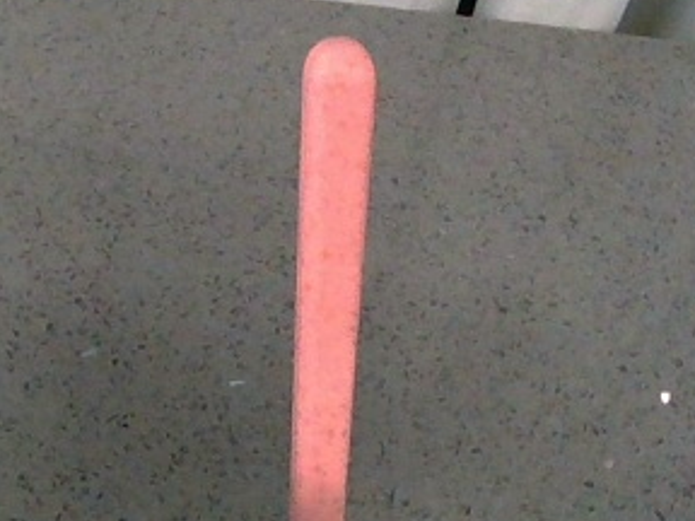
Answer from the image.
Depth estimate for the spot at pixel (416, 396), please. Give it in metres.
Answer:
Approx. 0.310 metres.
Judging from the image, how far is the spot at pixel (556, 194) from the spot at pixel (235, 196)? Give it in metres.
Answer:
Approx. 0.120 metres.
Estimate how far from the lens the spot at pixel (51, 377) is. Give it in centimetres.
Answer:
Approx. 29.5 centimetres.
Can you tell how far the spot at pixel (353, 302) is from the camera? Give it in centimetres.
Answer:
Approx. 10.5 centimetres.
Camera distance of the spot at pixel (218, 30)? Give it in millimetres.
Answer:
Approx. 395 millimetres.
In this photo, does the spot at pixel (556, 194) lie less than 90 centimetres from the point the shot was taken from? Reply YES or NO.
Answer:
YES.
